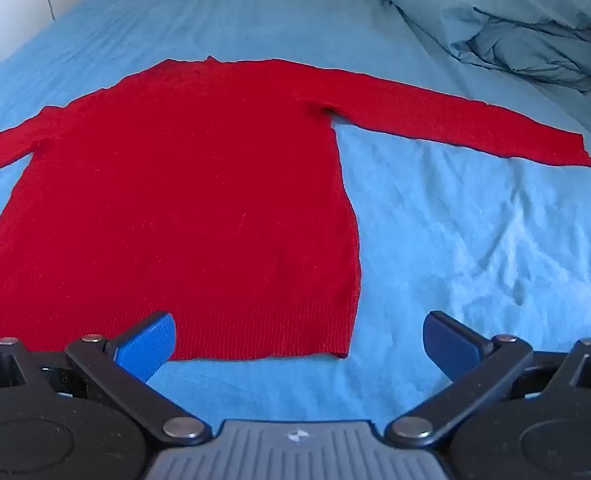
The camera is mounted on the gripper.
does the surface at [22, 159] sit further than 1100 mm away from the lens
Return a boolean.
=> false
Based on this photo, what's the distance between the surface at [248, 248] and the surface at [109, 137]? Use a full sentence.
=> Measured point to point, the surface at [248, 248] and the surface at [109, 137] are 321 mm apart.
What's the spatial distance between the surface at [354, 296] and the surface at [22, 159]? Use a full sentence.
=> A straight line from the surface at [354, 296] to the surface at [22, 159] would be 571 mm long.
hey which is further back, the surface at [109, 137] or the surface at [354, 296]
Use a full sentence.
=> Ranking the surface at [109, 137] and the surface at [354, 296] by depth, the farther comes out as the surface at [109, 137].
The surface at [344, 217] or the surface at [399, 366], which one's closer? Use a full sentence.
=> Measured from the camera, the closer of the surface at [399, 366] and the surface at [344, 217] is the surface at [399, 366].
The surface at [326, 53] — depth? Use a full sentence.
=> The camera sees the surface at [326, 53] at a depth of 742 mm.
Has the surface at [248, 248] got more than 710 mm of space between it and the camera? Return a boolean.
=> false
